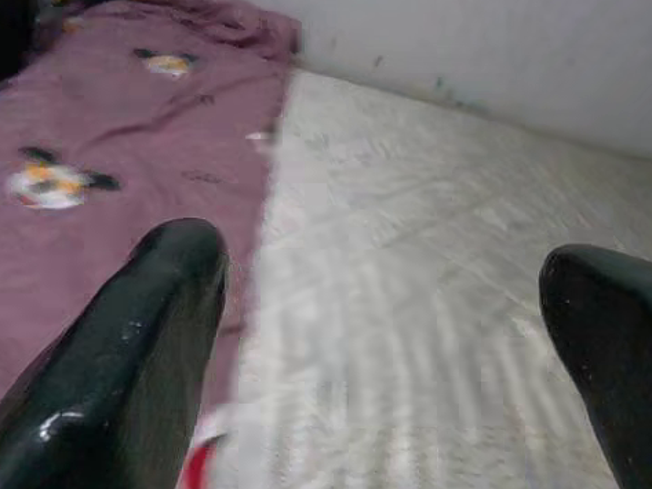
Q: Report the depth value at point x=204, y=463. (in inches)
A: 18.0
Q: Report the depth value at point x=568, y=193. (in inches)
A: 46.9
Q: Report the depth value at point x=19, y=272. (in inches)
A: 22.5
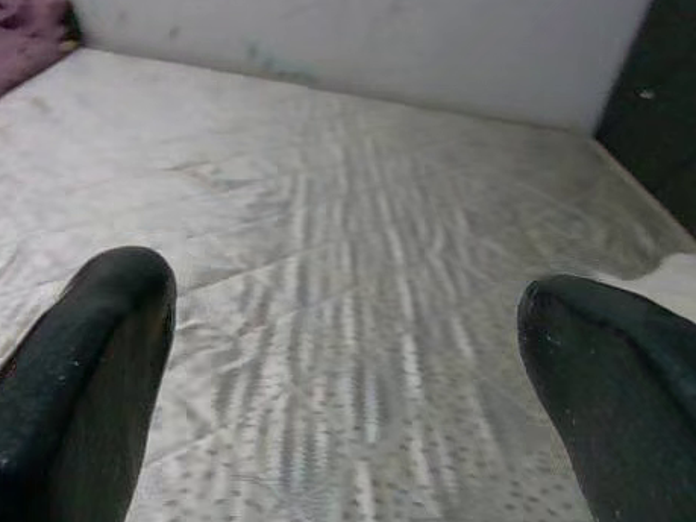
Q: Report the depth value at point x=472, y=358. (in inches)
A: 28.5
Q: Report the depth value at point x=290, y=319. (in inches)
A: 28.1
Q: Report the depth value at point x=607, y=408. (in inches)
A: 3.2
